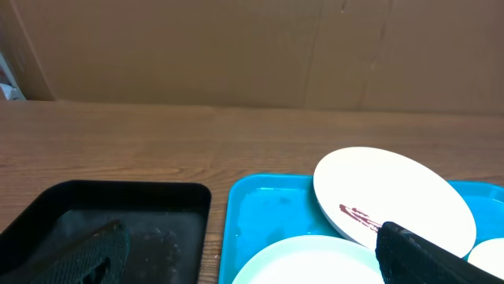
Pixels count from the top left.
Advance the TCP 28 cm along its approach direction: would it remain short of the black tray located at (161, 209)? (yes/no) no
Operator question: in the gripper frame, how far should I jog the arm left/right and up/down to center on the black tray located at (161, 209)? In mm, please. It's 112 mm to the left and 140 mm down in the gripper's frame.
